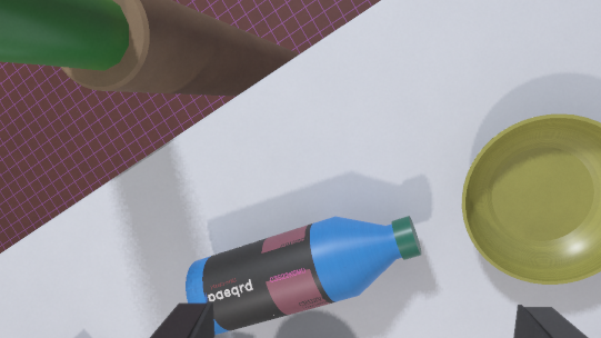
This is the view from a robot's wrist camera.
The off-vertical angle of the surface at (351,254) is 59°.
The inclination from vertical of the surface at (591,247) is 46°.
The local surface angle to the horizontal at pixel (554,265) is 48°.
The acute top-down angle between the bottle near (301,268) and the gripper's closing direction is 21°.
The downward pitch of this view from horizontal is 74°.
